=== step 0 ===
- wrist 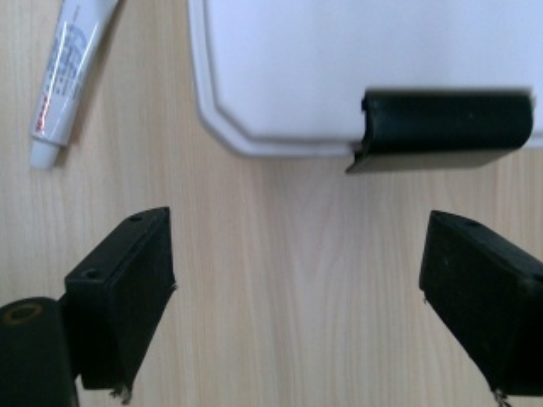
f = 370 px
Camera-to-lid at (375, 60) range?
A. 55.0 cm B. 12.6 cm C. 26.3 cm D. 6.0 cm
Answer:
B. 12.6 cm
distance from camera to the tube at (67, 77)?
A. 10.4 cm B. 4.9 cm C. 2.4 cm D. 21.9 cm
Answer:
D. 21.9 cm
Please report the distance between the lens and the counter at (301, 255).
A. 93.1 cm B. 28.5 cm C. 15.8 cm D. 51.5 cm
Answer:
B. 28.5 cm
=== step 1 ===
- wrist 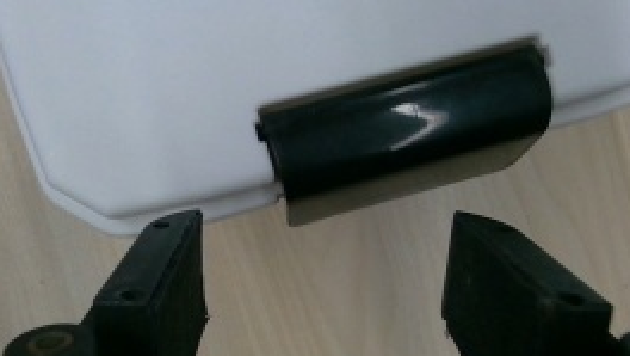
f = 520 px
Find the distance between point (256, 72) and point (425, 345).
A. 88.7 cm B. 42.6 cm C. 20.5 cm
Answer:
C. 20.5 cm
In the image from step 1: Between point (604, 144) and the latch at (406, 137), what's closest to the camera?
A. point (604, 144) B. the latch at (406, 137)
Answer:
B. the latch at (406, 137)
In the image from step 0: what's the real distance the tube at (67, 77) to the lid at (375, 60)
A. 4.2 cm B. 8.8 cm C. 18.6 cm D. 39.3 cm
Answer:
C. 18.6 cm
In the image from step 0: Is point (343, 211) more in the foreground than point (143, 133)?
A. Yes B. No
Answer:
B. No
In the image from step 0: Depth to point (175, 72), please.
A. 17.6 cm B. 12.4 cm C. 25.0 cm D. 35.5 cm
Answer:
C. 25.0 cm
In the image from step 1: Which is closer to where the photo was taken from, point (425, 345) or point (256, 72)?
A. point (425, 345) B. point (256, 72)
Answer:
B. point (256, 72)
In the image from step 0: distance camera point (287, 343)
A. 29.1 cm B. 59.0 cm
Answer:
A. 29.1 cm
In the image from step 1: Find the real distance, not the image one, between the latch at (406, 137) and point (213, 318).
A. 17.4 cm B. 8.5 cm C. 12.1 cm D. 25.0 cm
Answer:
A. 17.4 cm
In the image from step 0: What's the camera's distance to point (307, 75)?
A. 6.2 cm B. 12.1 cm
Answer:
B. 12.1 cm
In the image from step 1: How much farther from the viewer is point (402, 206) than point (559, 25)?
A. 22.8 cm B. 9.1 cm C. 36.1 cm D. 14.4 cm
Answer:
D. 14.4 cm
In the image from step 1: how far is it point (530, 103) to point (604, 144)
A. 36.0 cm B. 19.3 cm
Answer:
B. 19.3 cm
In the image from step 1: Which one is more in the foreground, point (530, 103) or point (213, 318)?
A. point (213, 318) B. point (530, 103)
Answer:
B. point (530, 103)
